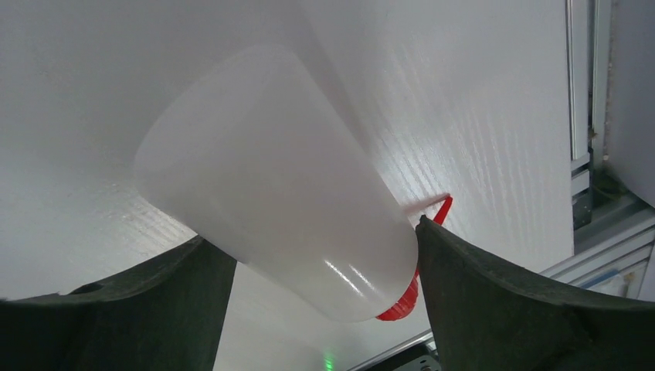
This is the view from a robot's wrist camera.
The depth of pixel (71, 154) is 12.2 centimeters.
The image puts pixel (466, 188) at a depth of 18.8 centimeters.
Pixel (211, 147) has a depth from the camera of 10.9 centimeters.
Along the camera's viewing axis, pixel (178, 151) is 11.5 centimeters out.
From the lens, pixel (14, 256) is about 14.3 centimeters away.
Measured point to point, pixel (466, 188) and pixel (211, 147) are 14.2 centimeters apart.
